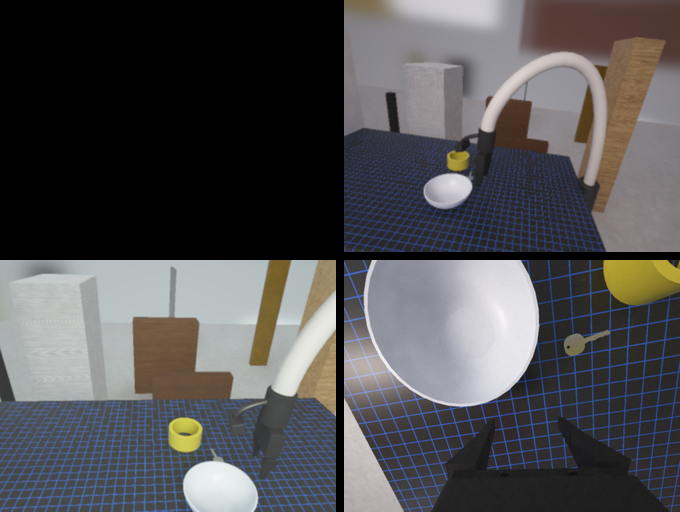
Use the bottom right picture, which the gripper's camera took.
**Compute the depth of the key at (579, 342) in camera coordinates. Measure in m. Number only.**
0.162

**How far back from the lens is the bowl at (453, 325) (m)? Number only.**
0.158

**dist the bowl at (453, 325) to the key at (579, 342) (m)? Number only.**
0.161

